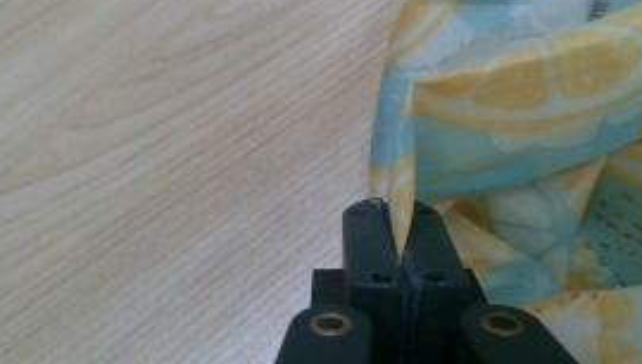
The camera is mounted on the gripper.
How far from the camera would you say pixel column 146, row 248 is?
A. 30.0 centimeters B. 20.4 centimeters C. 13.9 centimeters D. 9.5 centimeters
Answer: C
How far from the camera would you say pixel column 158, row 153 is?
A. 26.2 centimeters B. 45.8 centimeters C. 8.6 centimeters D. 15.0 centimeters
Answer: D
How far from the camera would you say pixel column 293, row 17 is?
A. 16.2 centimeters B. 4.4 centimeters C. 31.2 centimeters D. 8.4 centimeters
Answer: A
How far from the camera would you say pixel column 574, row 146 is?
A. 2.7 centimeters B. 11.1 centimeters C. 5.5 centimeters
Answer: B
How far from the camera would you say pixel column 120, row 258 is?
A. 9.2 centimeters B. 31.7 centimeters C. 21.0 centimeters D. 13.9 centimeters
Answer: D
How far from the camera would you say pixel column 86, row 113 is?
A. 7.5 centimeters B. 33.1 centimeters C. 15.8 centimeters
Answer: C
